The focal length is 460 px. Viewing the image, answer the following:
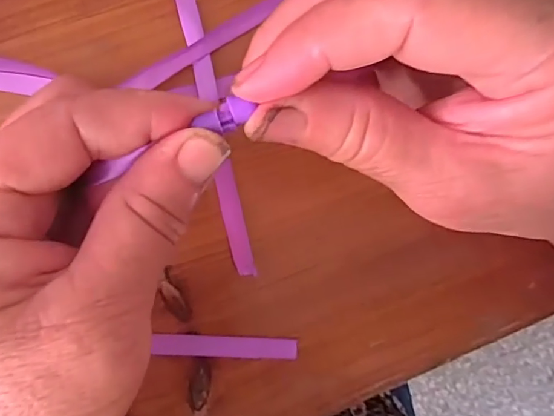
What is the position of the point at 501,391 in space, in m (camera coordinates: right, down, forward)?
(0.499, 0.414, 1.272)

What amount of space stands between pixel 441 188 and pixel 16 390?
116mm

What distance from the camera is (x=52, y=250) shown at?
111 mm

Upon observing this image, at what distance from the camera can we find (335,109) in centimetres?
12.3

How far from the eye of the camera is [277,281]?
24.0cm

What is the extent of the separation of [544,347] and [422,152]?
134.3 centimetres

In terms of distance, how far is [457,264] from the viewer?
0.276 metres

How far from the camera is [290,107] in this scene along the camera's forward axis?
119mm

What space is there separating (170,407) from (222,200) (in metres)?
0.103

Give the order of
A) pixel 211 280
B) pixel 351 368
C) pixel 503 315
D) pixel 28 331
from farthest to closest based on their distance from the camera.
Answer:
1. pixel 503 315
2. pixel 351 368
3. pixel 211 280
4. pixel 28 331

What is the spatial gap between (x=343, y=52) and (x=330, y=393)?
0.199 m

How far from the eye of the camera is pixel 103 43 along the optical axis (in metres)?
0.196

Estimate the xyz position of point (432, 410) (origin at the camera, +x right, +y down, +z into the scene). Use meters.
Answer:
(0.331, 0.448, 1.208)

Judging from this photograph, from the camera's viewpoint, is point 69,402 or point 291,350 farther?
point 291,350

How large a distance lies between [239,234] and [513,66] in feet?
0.465

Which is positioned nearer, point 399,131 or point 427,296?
point 399,131

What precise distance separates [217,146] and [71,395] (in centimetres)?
6.8

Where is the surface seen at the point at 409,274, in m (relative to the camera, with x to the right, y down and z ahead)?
(0.064, 0.032, 0.263)

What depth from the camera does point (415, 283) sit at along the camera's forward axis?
264 mm

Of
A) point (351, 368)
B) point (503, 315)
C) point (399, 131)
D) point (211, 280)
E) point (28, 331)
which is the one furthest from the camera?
point (503, 315)

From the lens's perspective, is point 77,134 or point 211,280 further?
point 211,280

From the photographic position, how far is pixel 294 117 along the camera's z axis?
0.121m

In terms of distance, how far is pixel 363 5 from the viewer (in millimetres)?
104
